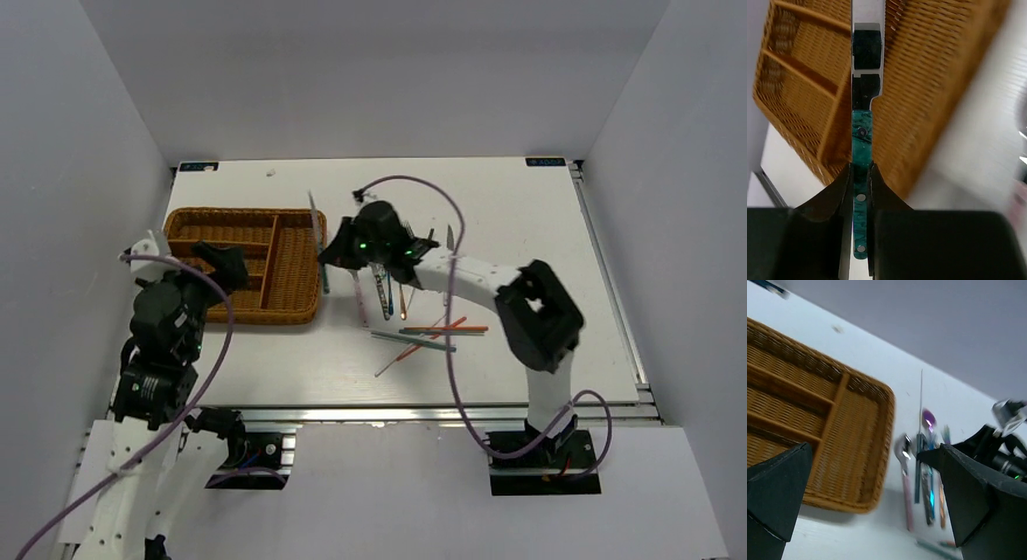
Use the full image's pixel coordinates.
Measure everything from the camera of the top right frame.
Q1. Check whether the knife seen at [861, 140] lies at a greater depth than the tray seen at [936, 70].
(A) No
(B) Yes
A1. (A)

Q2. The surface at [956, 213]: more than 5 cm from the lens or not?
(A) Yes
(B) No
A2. (B)

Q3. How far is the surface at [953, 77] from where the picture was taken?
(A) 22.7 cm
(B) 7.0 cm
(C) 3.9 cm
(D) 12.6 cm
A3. (A)

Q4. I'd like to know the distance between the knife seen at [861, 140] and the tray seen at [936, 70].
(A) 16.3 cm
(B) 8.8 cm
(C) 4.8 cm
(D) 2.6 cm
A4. (A)

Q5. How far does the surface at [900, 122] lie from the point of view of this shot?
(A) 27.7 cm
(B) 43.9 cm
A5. (A)

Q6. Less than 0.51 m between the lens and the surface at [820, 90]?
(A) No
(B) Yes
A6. (B)

